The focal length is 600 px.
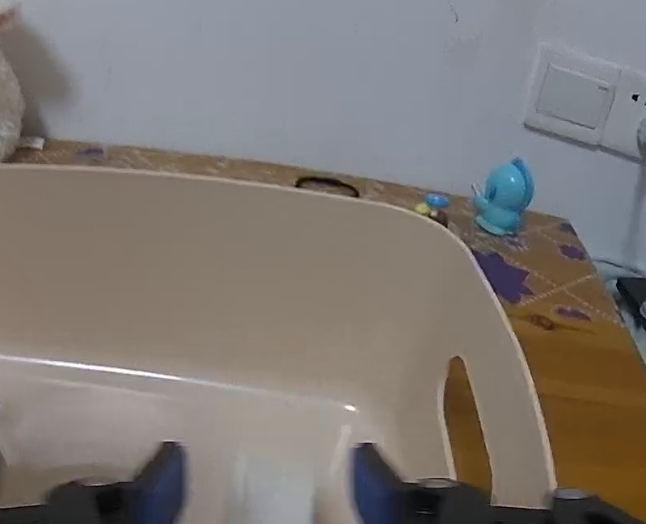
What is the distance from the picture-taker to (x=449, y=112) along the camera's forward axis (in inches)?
22.32

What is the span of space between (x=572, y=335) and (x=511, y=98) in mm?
251

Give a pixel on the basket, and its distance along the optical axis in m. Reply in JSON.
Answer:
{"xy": [120, 252], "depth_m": 0.281}

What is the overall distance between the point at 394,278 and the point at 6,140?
43.3 centimetres

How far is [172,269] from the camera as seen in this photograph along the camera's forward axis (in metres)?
0.286

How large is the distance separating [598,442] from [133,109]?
51.1 cm

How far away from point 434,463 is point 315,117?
415 mm

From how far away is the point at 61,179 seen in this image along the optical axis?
26.3 centimetres

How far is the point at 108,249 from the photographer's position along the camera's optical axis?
28.0cm

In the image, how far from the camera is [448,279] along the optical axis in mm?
252

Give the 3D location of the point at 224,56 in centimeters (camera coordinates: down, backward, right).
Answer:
(-19.7, -55.0, -9.1)

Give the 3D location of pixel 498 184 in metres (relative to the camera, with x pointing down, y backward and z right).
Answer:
(-0.070, -0.519, 0.155)

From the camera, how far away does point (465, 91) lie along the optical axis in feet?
1.821

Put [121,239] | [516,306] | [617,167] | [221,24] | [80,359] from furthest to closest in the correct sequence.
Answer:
[617,167] > [221,24] > [516,306] > [80,359] > [121,239]

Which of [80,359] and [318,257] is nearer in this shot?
[318,257]

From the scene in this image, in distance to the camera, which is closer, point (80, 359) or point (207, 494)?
point (207, 494)

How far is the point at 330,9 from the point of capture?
523mm

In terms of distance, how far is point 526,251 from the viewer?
521 millimetres
